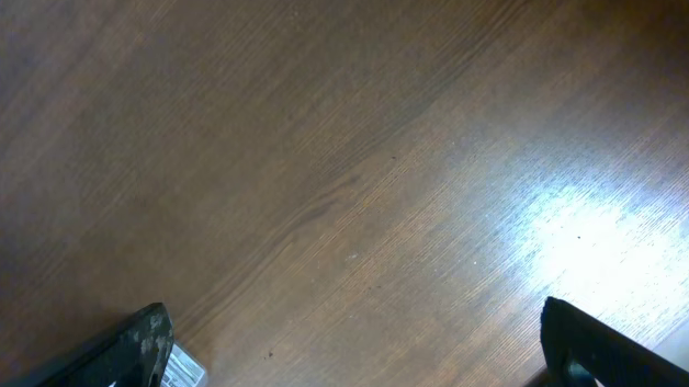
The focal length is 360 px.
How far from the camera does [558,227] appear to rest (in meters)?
0.395

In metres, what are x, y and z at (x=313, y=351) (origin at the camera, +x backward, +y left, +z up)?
(-0.414, 0.036, -0.184)

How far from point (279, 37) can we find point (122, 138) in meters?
0.210

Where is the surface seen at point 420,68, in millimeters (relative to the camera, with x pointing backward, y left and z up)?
(-383, -82, 135)

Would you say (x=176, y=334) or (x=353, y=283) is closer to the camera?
(x=176, y=334)

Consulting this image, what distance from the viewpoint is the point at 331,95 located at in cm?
38.7

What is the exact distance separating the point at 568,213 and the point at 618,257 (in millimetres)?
76

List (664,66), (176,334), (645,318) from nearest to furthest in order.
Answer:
1. (176,334)
2. (664,66)
3. (645,318)

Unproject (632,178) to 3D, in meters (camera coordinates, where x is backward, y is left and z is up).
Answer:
(-0.388, -0.315, 0.017)

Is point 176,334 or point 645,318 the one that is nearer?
point 176,334

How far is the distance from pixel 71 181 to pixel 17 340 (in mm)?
206

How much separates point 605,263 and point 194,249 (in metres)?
0.464

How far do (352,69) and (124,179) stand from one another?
0.935 feet

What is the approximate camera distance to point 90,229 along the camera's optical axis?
407 mm

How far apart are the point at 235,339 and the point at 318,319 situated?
101mm

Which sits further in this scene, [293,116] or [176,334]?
[293,116]

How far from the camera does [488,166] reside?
0.390 metres

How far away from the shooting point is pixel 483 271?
1.316 feet

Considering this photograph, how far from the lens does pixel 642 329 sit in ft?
1.319

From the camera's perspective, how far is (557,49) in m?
0.378

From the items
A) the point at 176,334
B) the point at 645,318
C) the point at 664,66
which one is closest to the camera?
the point at 176,334

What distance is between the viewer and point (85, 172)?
0.401 m

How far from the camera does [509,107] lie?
384 mm
